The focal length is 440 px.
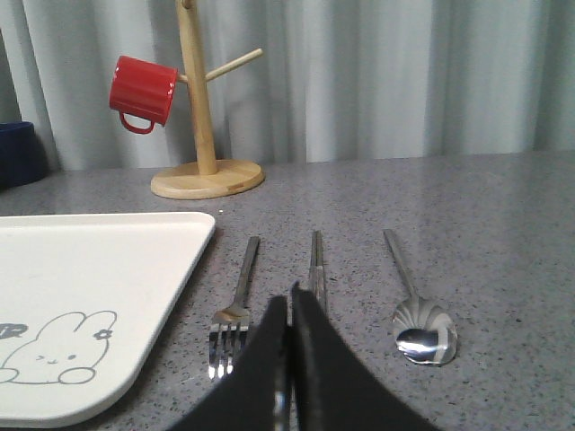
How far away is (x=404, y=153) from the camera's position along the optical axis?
0.668m

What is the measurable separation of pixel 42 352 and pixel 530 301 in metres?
0.317

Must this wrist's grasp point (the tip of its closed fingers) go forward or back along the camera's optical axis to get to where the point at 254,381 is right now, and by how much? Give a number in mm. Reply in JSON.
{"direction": "back", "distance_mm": 42}

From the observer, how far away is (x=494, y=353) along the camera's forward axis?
0.254m

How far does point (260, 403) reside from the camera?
0.222ft

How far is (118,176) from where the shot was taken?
0.641m

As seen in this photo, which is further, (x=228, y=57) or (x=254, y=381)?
(x=228, y=57)

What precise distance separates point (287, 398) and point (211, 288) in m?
0.276

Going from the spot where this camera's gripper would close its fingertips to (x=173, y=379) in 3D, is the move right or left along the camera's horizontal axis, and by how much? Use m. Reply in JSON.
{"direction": "left", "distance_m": 0.065}

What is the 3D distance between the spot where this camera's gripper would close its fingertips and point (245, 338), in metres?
0.155

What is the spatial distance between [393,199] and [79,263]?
32.5 cm

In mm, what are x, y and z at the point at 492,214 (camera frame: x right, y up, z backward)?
(208, -9, -445)

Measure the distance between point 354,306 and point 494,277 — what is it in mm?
112

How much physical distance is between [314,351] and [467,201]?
44.2cm

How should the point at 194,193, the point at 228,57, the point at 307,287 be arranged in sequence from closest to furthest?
the point at 307,287
the point at 194,193
the point at 228,57

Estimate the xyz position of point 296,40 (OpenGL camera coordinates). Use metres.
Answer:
(0.017, 0.229, -0.618)

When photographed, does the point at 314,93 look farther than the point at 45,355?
Yes

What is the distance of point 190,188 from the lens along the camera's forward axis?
54.1 centimetres

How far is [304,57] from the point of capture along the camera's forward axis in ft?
2.039

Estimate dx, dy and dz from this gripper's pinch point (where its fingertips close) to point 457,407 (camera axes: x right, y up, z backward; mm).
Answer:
(82, -67, -103)

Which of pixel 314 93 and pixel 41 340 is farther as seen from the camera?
pixel 314 93

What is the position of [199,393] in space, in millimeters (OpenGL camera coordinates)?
(-46, -100, -237)

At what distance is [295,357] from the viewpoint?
0.093 meters

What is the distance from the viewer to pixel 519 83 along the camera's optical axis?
2.046 feet

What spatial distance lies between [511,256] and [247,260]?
21.6cm

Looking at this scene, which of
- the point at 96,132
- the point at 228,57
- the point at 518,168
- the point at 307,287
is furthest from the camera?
the point at 96,132

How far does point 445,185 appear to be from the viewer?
21.10 inches
